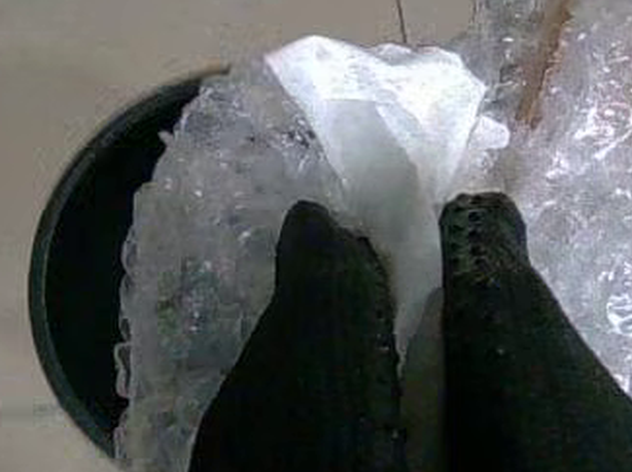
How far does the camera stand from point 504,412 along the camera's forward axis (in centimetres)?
6.4

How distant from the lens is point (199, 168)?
0.393ft

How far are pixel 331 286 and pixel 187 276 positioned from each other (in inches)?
1.98

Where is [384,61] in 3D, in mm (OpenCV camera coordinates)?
(9, -24, 108)

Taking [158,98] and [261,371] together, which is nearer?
[261,371]

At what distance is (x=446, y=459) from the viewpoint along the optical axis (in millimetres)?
72

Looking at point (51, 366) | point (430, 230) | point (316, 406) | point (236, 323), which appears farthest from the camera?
point (51, 366)

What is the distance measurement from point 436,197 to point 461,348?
2.6 cm

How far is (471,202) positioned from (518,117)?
1.30 inches

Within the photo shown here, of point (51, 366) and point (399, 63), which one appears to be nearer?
point (399, 63)

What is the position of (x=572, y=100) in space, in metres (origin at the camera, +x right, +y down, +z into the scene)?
(0.038, -0.020, 0.113)

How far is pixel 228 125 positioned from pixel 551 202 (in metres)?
0.049

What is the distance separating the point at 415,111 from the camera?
10.2 centimetres

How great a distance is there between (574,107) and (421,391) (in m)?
0.057

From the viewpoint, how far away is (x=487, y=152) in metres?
0.107

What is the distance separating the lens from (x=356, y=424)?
6.2 cm

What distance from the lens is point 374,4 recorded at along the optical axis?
80.5 centimetres

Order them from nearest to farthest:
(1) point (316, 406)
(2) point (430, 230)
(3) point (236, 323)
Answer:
(1) point (316, 406), (2) point (430, 230), (3) point (236, 323)

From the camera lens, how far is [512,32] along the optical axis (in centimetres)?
11.7

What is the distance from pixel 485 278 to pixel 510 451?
0.056 feet

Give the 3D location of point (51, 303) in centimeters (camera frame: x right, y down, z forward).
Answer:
(-15.8, 4.0, 48.2)

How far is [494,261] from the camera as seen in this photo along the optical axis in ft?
0.249
